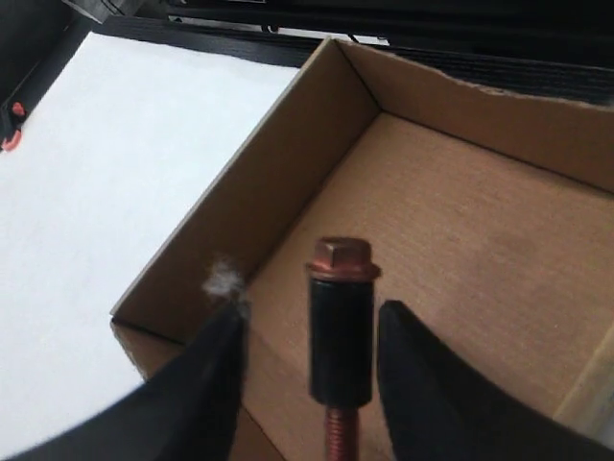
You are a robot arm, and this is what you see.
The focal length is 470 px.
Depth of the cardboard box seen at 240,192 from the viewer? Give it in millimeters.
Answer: 203 millimeters
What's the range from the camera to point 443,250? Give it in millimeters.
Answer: 183 millimeters
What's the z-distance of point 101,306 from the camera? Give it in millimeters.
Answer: 277 millimeters
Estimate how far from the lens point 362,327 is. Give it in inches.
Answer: 4.3 inches
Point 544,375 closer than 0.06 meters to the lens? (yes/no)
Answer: No
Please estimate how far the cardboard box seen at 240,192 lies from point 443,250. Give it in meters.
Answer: 0.087 meters
